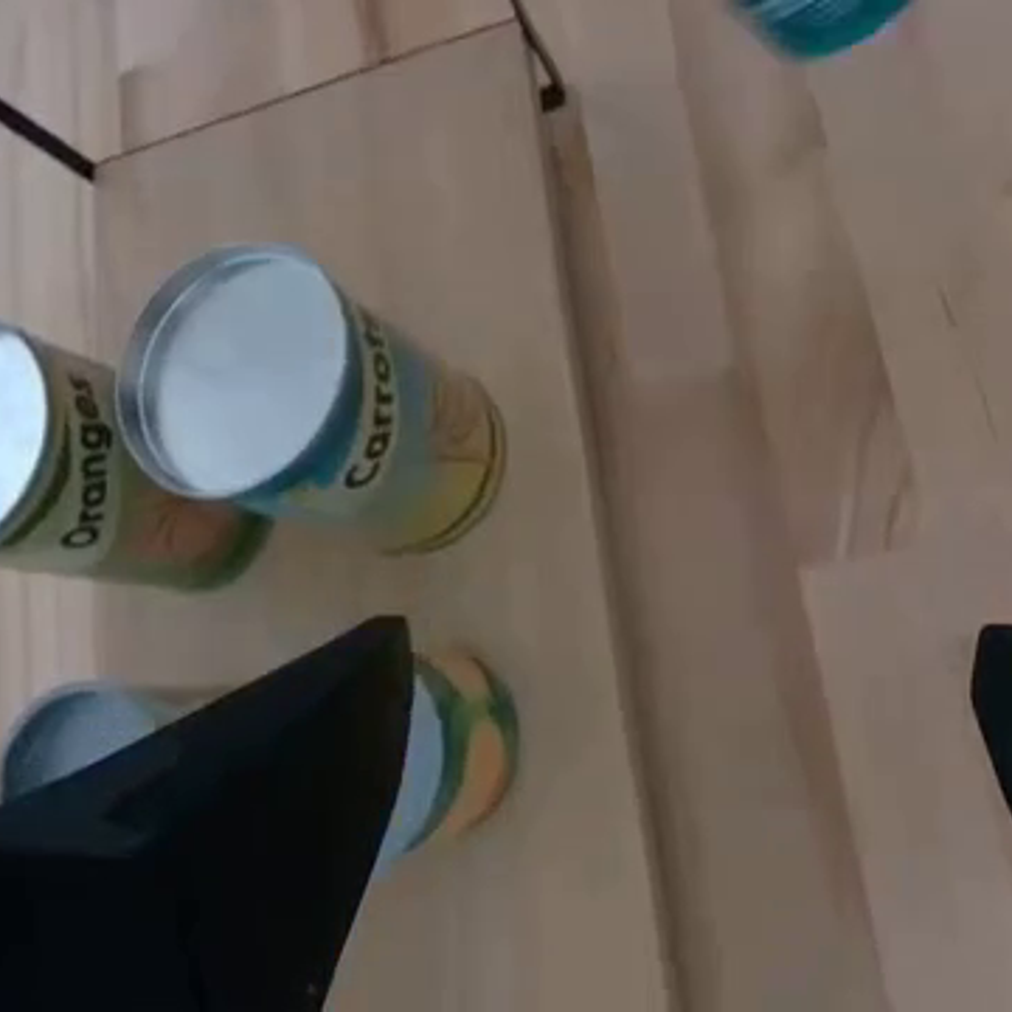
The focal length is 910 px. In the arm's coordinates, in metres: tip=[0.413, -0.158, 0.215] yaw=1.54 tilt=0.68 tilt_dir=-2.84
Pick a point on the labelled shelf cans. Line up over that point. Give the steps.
Labelled shelf cans: at (265, 397)
Where the gripper would land: (831, 744)
Error right in the image ≈ -0.123 m
Error up in the image ≈ 0.079 m
Image right, in the arm's axes = (cos(yaw), sin(yaw)) = (cos(1.54), sin(1.54)) = (0.031, 1.000)
Image up, in the arm's axes = (-sin(yaw), cos(yaw)) = (-1.000, 0.031)
Move = error right × image right + error up × image up = -0.123 × (0.031, 1.000) + 0.079 × (-1.000, 0.031) = (-0.083, -0.121) m
New position = tip + move = (0.413, -0.158) + (-0.083, -0.121) = (0.330, -0.279) m
Distance to move = √((-0.083)² + (-0.121)²) = 0.147 m
Already lined up (within 0.02 m)? 0.147 ≥ 0.02, so no
